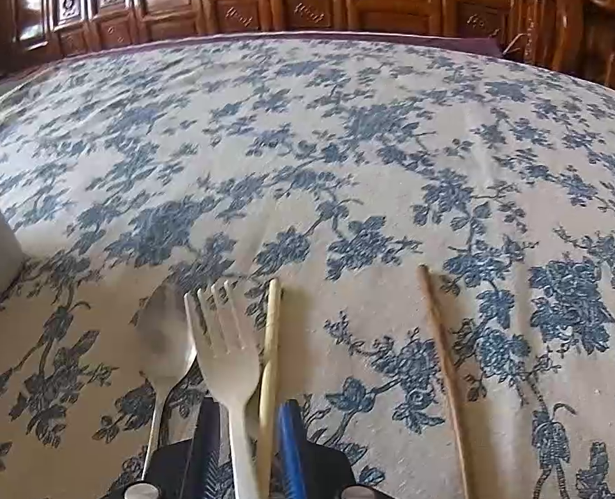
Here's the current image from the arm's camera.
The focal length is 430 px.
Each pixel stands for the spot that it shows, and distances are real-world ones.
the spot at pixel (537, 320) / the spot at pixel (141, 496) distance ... 18.3 centimetres
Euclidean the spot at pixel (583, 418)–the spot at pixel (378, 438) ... 9.0 centimetres
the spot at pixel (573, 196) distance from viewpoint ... 25.8 centimetres
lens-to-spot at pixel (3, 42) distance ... 144.7 centimetres
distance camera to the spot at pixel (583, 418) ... 14.1 centimetres
